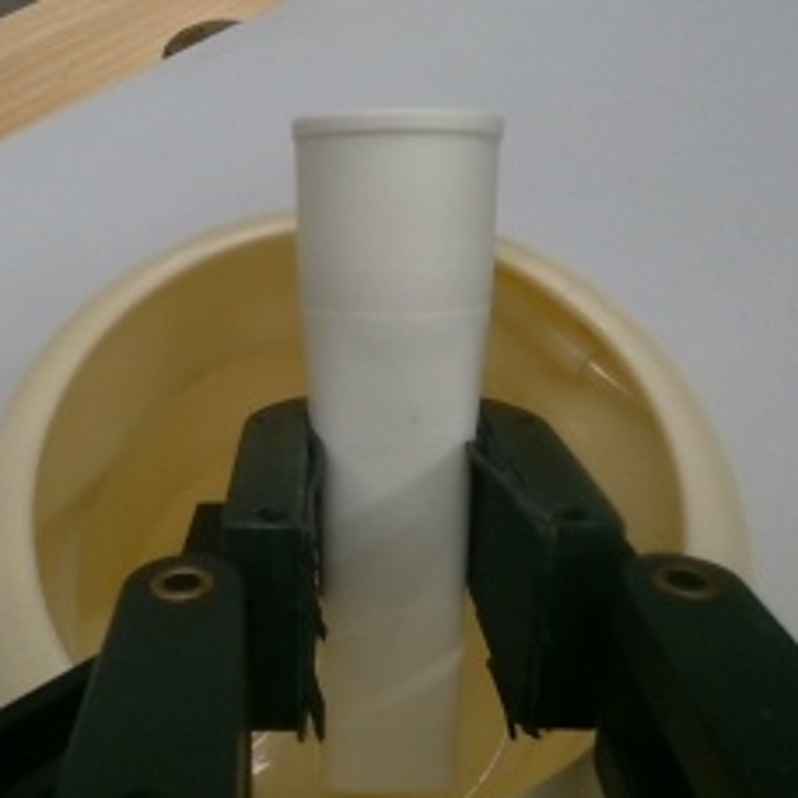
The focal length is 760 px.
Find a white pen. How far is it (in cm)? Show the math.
Position in the image: (400, 435)
Edge pixels: (397, 113), (397, 789)
Span in the image = 789 - 113 = 676 px
Actual span ~ 8.0 cm
Depth = focal length * actual span / span in the image = 760 * 8.0 / 676 = 9.0 cm
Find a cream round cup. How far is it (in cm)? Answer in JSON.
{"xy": [96, 421], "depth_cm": 11.0}
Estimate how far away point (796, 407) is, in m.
0.212
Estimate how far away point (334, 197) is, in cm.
8.1
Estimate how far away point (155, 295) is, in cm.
10.9
